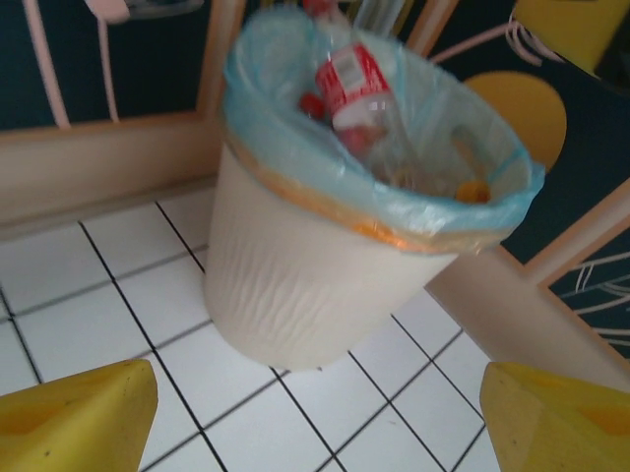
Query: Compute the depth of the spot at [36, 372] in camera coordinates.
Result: 36.6 centimetres
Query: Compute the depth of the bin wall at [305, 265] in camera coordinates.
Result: 29.1 centimetres
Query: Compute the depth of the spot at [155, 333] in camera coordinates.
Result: 42.8 centimetres
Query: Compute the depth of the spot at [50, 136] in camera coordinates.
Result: 42.7 centimetres
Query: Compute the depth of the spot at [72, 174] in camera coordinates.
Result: 48.0 centimetres
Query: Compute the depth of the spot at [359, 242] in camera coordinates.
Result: 25.4 centimetres
